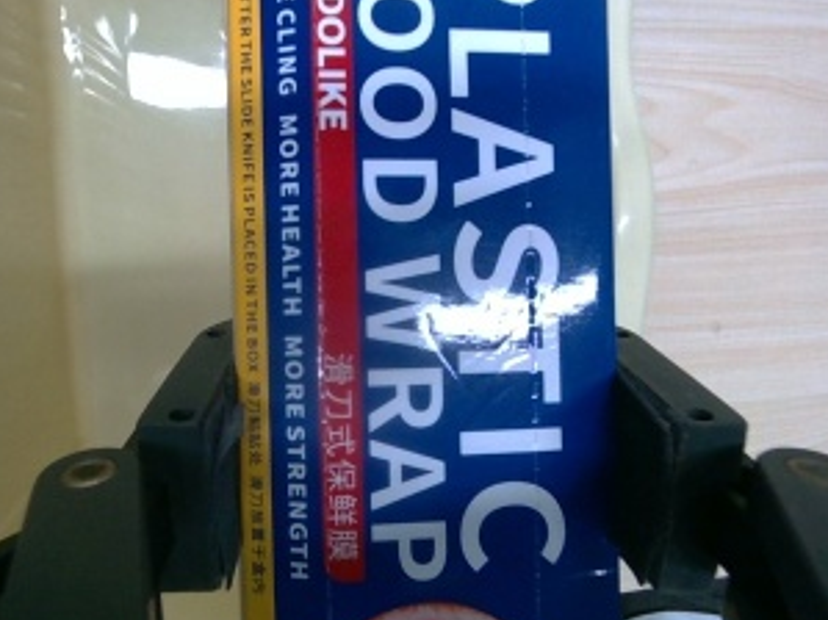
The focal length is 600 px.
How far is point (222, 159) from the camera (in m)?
0.244
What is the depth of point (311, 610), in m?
0.082
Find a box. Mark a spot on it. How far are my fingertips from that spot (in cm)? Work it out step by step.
Where the fingertips would meet: at (403, 364), depth ~ 11.4 cm
Box: at (422, 178), depth ~ 8.3 cm
Forward = object depth - fingertip depth = 8.3 - 11.4 = -3.1 cm
Right of the fingertips ~ 0.0 cm
Down from the fingertips ~ -2.8 cm
Distance = sqrt(forward**2 + right**2 + down**2) = sqrt((-3.1)**2 + 0.0**2 + (-2.8)**2) = 4.2 cm
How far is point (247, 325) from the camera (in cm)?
8.3
